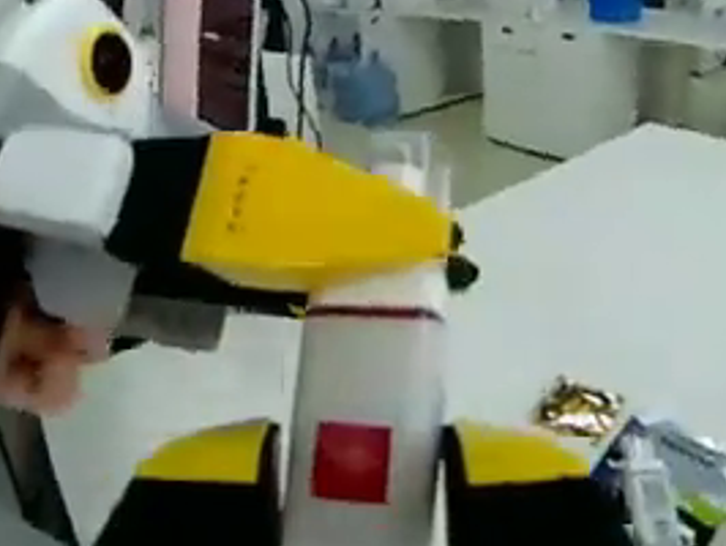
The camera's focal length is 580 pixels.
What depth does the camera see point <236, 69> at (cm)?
roughly 60.7cm
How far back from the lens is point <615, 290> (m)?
roughly 0.583m
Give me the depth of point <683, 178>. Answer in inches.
roughly 32.0in
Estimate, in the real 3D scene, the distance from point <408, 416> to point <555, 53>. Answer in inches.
roughly 114.5in
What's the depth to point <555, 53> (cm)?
roughly 261.3cm
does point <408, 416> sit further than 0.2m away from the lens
no
